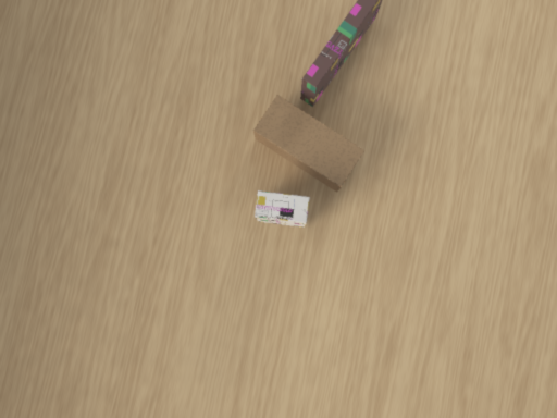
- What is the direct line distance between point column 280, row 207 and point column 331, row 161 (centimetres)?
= 8
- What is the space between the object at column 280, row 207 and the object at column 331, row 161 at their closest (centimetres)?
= 3
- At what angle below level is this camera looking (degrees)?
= 85
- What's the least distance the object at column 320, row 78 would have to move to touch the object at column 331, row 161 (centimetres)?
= 2
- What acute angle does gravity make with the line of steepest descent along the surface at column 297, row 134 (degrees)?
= 90
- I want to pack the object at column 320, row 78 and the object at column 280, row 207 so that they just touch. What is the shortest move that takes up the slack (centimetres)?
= 12
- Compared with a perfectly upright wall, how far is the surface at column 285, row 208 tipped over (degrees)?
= 90
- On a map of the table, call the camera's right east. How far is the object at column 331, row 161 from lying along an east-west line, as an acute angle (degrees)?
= 33
